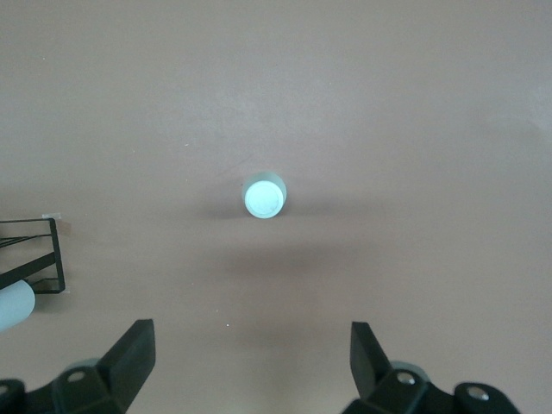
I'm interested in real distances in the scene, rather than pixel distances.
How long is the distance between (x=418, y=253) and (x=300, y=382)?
32.5cm

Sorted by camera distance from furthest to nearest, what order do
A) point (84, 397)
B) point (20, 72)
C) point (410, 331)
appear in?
point (410, 331) → point (20, 72) → point (84, 397)

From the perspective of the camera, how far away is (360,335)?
5.28 inches

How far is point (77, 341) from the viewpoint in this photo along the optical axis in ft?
1.953

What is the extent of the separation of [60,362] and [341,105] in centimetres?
67.4

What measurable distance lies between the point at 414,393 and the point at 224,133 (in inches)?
19.80

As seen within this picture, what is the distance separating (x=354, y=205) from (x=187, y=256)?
0.989ft

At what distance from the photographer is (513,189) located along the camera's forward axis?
1.900ft

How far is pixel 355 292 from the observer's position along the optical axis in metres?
0.600

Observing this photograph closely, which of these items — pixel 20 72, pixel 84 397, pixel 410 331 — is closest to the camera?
pixel 84 397

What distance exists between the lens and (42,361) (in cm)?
59.8

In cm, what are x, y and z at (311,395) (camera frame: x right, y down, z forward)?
(6.4, 35.5, 62.8)

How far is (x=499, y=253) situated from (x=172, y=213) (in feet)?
1.920

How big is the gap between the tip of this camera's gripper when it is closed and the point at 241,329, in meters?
0.471

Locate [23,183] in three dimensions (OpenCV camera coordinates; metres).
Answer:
(-0.424, -0.042, 0.551)

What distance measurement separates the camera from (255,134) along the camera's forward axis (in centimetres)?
55.2

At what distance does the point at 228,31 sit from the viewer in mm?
525

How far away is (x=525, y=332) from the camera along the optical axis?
2.034ft

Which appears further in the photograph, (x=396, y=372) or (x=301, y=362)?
(x=301, y=362)

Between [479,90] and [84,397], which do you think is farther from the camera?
[479,90]

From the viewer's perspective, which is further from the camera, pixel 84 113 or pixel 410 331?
pixel 410 331

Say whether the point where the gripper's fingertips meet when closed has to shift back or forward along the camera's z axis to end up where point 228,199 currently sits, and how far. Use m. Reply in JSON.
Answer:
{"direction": "forward", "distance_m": 0.404}

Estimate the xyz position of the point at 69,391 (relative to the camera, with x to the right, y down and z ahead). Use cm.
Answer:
(-6.3, 5.5, 9.9)

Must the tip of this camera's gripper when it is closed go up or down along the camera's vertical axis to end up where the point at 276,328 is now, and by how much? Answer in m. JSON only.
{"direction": "down", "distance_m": 0.158}

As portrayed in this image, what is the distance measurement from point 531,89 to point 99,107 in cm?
71.5

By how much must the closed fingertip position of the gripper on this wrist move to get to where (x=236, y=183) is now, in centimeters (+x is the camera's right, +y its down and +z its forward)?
(-5.9, -10.2, 40.0)

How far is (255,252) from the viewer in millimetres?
583
